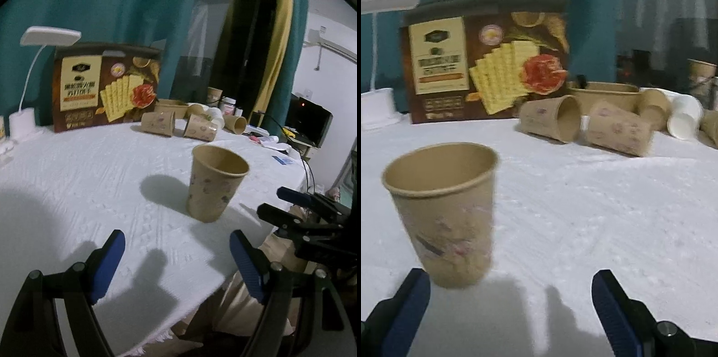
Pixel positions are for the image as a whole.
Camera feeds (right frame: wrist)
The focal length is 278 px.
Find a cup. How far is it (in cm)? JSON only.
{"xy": [445, 212], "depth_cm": 15.1}
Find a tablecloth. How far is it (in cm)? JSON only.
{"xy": [641, 222], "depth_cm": 24.1}
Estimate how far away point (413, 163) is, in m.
0.189
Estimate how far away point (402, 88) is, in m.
0.644
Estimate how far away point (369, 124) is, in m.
0.558
